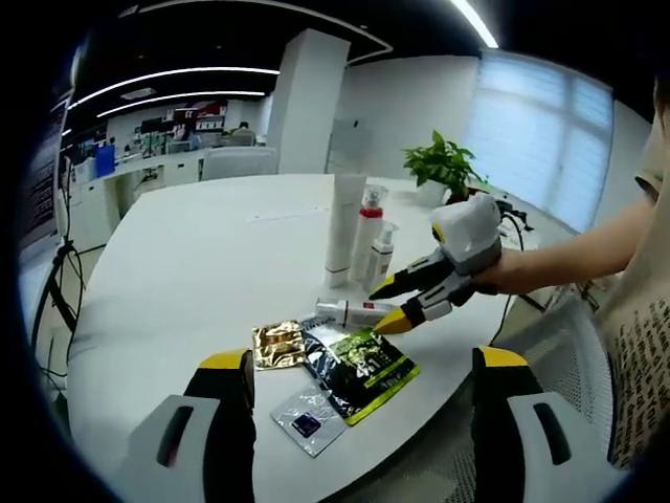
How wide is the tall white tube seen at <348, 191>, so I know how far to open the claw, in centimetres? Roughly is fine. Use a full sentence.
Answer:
The true width of the tall white tube seen at <348, 191> is 4 cm.
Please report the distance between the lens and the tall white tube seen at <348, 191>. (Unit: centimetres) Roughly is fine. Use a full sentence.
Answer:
The camera sees the tall white tube seen at <348, 191> at a depth of 29 cm.
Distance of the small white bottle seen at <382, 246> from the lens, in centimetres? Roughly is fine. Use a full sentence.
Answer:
Looking through the camera, the small white bottle seen at <382, 246> is about 33 cm away.
